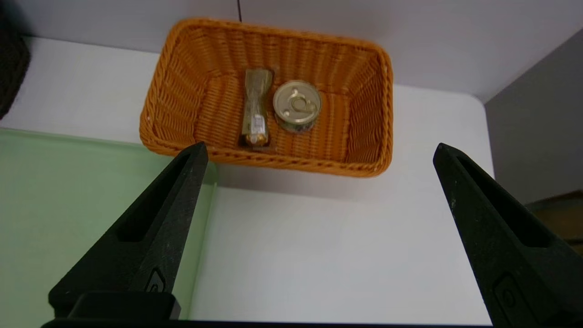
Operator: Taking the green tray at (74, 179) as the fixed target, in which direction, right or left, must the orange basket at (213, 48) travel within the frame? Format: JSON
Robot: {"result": "left"}
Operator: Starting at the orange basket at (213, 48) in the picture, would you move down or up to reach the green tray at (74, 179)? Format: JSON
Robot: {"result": "down"}
